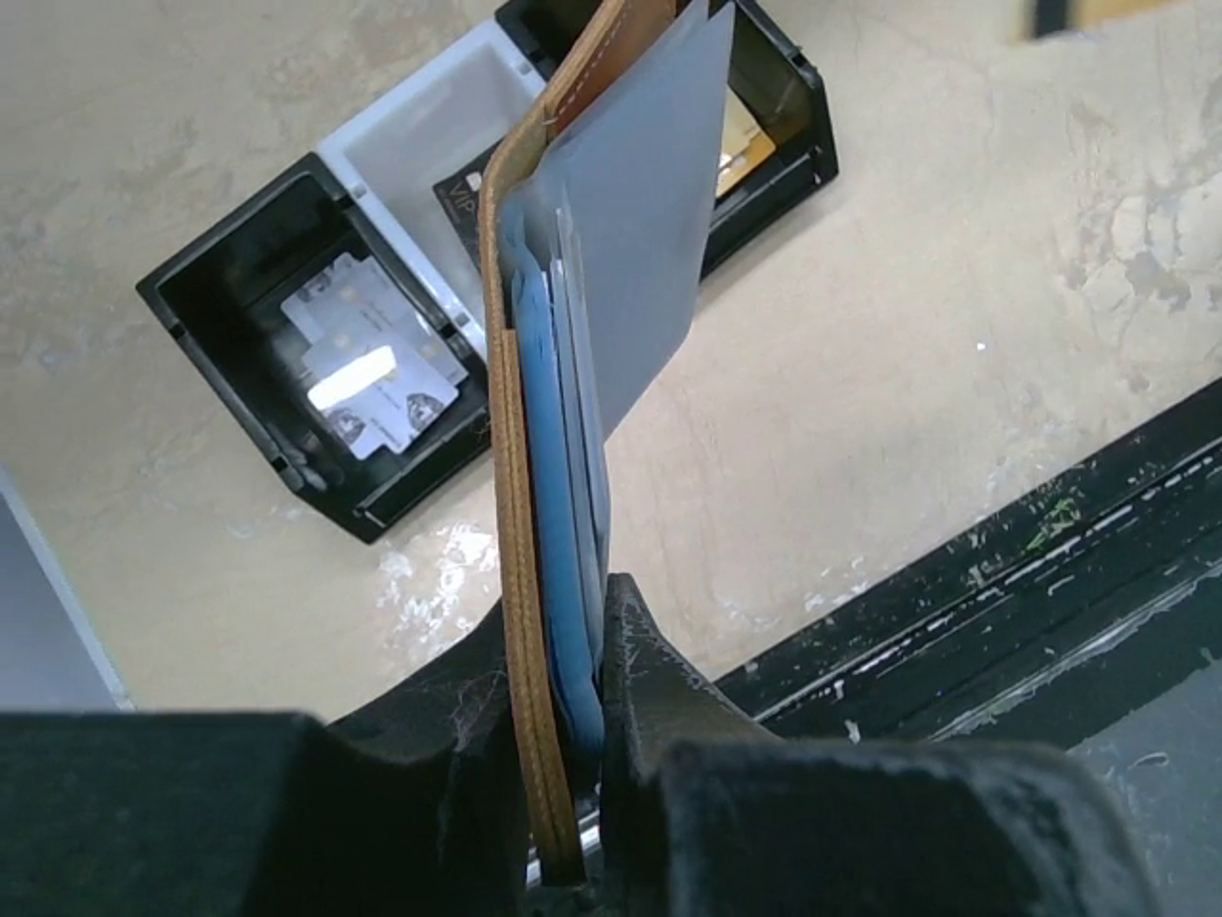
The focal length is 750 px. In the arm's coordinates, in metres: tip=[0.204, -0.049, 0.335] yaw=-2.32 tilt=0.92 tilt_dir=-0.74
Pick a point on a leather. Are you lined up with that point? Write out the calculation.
Leather: pixel (587, 62)
Spot straight below the gripper: (579, 590)
Offset right in the picture ≈ 0.003 m
Offset up in the picture ≈ 0.081 m
Picture right, in the arm's axes = (cos(yaw), sin(yaw)) = (cos(-2.32), sin(-2.32)) = (-0.681, -0.732)
Picture up, in the arm's axes = (-sin(yaw), cos(yaw)) = (0.732, -0.681)
Move = offset right × picture right + offset up × picture up = 0.003 × (-0.681, -0.732) + 0.081 × (0.732, -0.681) = (0.057, -0.057) m
Target = tip + move = (0.204, -0.049) + (0.057, -0.057) = (0.261, -0.106) m
Distance to move = √(0.057² + (-0.057)²) = 0.081 m
Lined up (within 0.02 m)? 0.081 ≥ 0.02, so no
